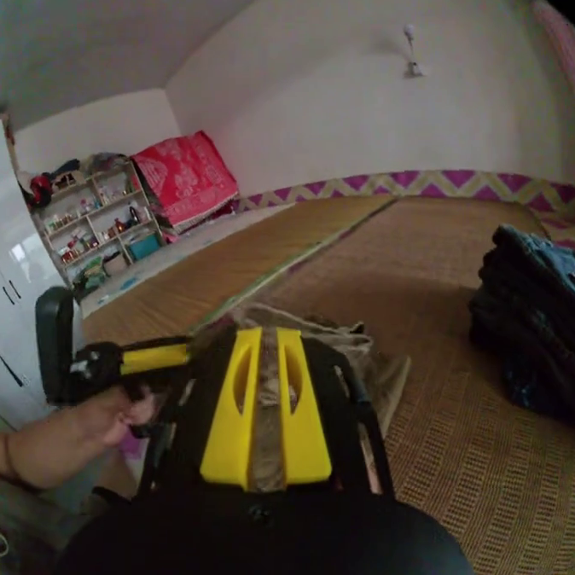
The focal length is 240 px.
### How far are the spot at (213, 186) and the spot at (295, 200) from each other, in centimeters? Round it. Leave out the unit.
102

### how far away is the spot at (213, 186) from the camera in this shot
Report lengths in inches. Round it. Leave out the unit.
105

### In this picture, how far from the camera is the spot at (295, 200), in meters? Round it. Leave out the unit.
2.41

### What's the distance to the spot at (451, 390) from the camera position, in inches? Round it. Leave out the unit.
13

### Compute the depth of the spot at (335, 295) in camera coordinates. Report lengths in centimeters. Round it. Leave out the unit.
68

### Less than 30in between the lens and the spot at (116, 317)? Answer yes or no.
no

